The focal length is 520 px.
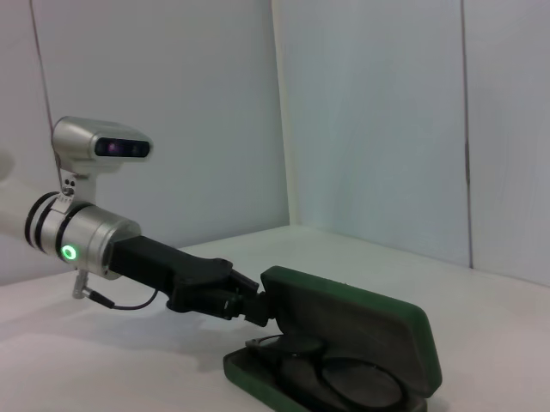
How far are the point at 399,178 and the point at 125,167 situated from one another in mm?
427

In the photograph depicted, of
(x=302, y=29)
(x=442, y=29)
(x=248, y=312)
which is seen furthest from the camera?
(x=302, y=29)

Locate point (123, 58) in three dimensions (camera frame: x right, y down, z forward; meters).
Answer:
(-0.242, -0.229, 0.807)

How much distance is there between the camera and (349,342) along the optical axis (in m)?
0.404

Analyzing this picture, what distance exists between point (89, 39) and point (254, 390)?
590mm

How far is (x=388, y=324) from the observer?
36.4cm

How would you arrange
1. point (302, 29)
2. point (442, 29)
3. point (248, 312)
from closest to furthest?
point (248, 312), point (442, 29), point (302, 29)

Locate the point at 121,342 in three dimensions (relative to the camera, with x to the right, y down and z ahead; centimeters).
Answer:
(-16.6, 14.0, 54.5)

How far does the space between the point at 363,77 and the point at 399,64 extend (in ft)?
0.247

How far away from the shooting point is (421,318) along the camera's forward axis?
354 mm

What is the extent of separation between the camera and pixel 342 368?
0.399 meters

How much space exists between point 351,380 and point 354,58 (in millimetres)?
544

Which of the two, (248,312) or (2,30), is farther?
(2,30)

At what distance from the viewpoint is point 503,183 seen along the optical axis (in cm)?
61.9

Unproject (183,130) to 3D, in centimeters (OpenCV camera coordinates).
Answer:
(-16.4, -12.9, 88.0)

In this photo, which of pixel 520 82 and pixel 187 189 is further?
pixel 187 189

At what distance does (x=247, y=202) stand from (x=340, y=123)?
0.791 feet

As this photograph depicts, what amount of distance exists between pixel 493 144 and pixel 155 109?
1.692 feet

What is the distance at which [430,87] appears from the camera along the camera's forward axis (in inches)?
26.81

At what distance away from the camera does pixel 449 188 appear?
0.688 meters

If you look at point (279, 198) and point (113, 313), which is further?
point (279, 198)

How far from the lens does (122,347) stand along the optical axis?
534mm

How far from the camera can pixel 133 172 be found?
844mm
